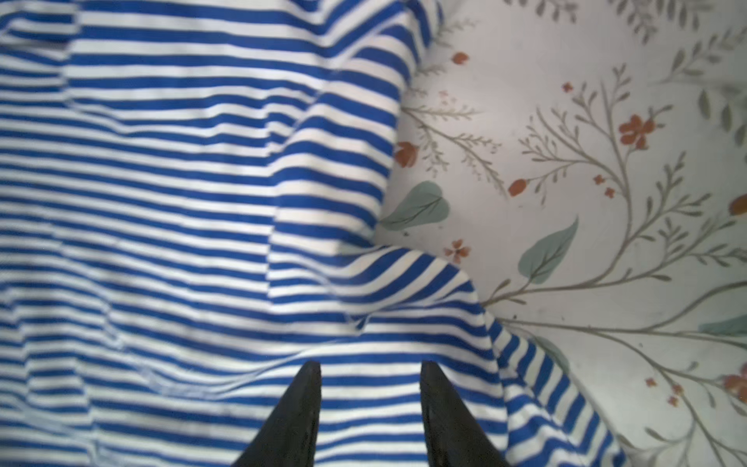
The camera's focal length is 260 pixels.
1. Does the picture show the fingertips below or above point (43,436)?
above
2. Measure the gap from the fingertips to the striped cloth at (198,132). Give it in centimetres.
13.9 centimetres
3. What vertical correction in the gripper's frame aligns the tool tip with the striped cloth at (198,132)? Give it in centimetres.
up 6.8 centimetres
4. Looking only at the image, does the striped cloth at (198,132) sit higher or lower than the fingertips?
higher
